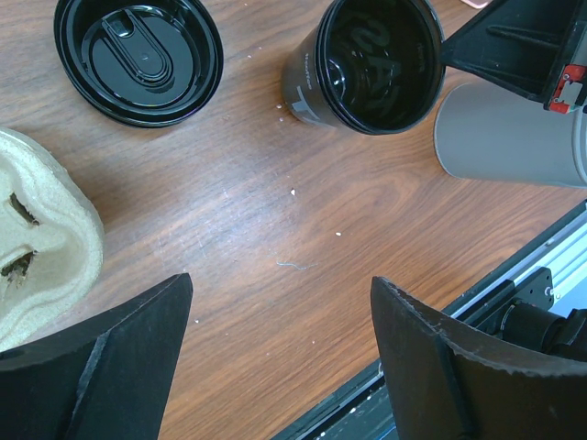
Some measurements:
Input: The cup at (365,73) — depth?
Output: Around 27.3 cm.
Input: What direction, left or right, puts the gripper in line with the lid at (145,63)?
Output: Left.
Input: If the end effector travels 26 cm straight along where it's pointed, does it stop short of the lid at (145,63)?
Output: No.
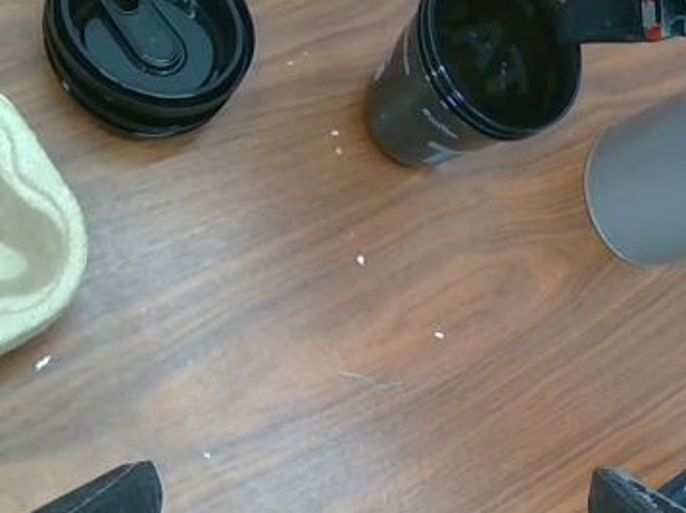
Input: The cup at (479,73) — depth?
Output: Around 40.9 cm.
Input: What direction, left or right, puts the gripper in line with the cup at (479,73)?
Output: Right.
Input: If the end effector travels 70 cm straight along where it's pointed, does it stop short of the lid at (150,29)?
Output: No.
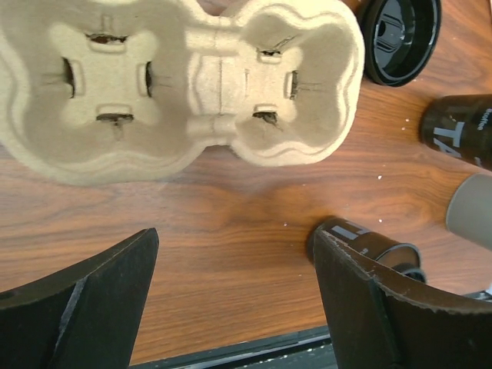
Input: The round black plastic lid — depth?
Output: Around 27.9 cm.
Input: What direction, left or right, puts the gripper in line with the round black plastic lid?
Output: Right.
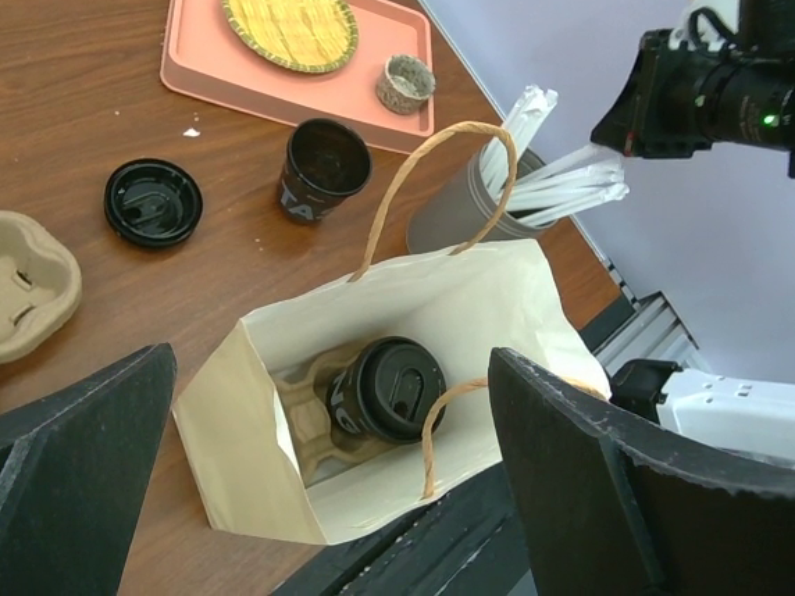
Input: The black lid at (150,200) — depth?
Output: Around 53.0 cm.
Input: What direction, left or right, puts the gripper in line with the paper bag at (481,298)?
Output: Right.
